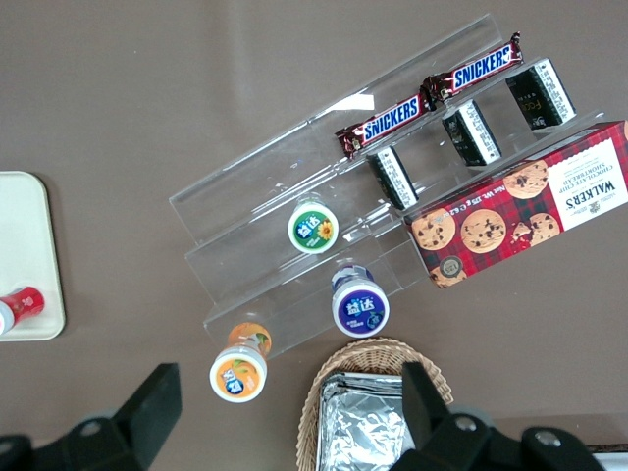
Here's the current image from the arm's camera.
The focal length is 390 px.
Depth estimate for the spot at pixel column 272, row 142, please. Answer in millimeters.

547 mm.

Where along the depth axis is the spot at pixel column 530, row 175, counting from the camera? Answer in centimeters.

37.8 cm.

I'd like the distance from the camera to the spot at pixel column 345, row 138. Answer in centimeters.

44.4 cm.

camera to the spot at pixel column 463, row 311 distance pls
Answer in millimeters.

598 mm.

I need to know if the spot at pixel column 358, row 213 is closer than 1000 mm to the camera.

Yes.

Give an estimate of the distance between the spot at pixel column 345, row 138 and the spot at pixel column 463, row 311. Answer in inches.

13.2 in.

